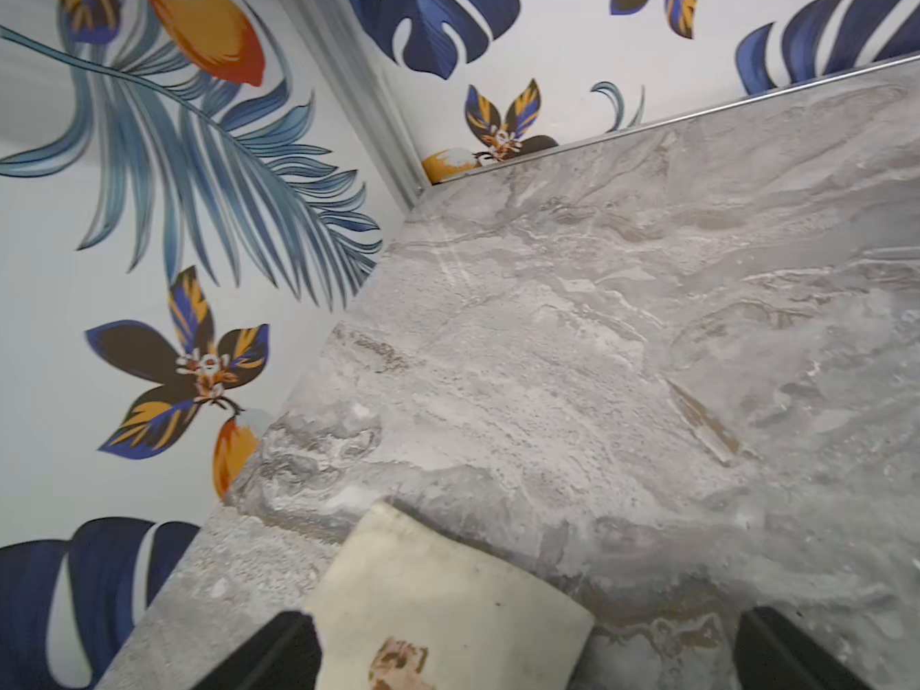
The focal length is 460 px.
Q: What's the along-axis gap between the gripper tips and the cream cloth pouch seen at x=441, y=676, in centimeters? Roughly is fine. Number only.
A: 4
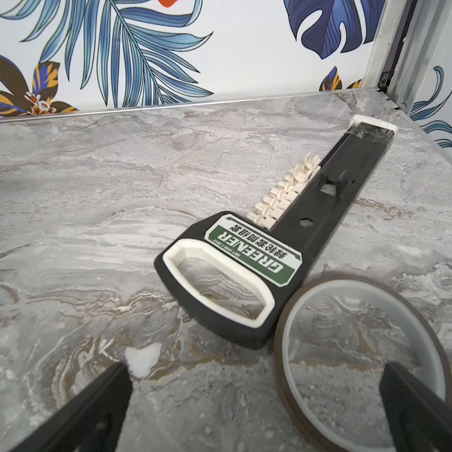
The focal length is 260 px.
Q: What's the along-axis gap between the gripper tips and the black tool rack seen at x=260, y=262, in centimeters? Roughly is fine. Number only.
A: 9
